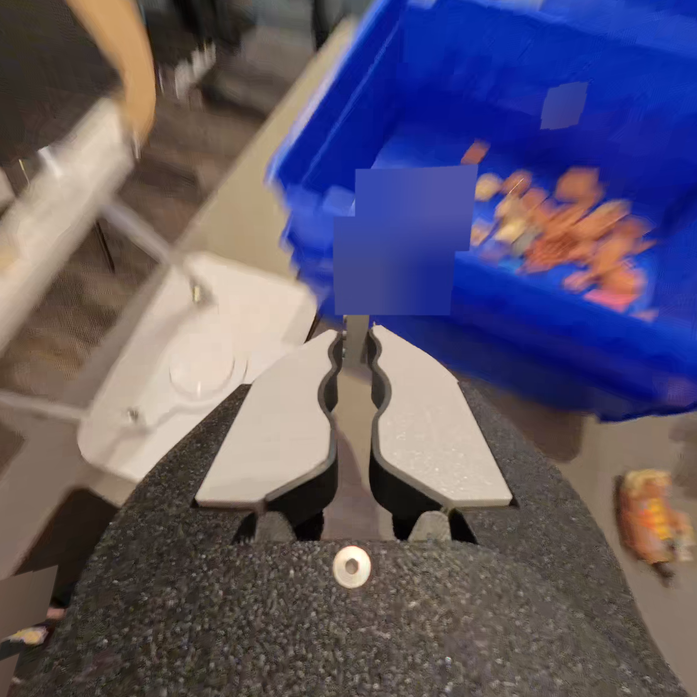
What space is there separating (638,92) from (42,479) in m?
0.577

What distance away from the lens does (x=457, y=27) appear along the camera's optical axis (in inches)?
9.38

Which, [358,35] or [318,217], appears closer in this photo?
[318,217]

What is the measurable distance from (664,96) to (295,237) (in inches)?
11.10

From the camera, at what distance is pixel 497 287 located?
6.43 inches

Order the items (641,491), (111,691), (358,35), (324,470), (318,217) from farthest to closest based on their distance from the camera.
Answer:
1. (641,491)
2. (358,35)
3. (318,217)
4. (324,470)
5. (111,691)

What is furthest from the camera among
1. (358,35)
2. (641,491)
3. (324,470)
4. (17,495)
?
(17,495)

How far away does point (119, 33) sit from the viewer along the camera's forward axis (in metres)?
0.195

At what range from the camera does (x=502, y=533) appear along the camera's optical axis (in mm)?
56

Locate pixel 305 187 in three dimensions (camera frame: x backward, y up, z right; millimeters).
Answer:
(-197, 100, -26)

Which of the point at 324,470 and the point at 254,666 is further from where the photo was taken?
the point at 324,470

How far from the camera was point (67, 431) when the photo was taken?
0.296 meters

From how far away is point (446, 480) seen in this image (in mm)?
66

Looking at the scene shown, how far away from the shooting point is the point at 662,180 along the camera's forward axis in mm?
261

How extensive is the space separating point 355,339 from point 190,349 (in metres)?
0.237

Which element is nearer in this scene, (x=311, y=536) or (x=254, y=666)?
(x=254, y=666)

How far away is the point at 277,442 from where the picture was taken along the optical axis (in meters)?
0.076

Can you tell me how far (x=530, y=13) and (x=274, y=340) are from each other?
31.9cm

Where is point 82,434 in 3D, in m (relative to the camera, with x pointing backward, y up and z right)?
(-0.292, -0.081, -0.246)

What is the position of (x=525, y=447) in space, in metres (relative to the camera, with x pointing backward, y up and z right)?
(-0.073, -0.024, 0.043)

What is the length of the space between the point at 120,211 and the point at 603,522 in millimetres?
473

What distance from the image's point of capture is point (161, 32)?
5.936 ft

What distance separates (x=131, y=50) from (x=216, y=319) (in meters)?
0.200
